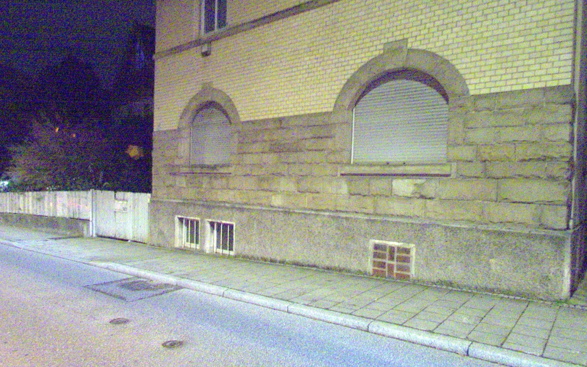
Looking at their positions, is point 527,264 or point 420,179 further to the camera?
point 420,179

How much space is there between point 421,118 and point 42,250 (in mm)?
9933

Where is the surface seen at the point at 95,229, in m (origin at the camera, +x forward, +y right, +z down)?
(12.83, -6.53, 1.48)

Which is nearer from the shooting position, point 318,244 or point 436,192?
point 436,192

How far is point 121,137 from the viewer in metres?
22.4

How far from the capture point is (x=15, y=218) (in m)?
17.3

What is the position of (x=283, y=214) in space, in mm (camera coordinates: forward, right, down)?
(7824, -214, 591)

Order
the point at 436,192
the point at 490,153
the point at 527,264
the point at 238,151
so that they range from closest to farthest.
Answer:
the point at 527,264 < the point at 490,153 < the point at 436,192 < the point at 238,151

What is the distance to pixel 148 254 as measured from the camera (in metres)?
9.20

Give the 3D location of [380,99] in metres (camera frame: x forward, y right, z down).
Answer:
(6.96, 1.46, -1.38)

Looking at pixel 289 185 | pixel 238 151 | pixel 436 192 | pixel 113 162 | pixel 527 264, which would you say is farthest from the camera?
pixel 113 162

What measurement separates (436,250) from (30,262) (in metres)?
8.58

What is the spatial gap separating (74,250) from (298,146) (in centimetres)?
688

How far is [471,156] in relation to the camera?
229 inches

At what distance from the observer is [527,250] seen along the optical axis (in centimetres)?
536

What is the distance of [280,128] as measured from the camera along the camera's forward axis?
7.98 metres

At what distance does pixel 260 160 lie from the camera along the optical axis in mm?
8302

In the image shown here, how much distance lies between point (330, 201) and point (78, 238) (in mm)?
9837

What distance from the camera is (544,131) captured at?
533 cm

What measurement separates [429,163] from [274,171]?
119 inches

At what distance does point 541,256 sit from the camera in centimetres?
524

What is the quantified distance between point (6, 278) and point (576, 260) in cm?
882
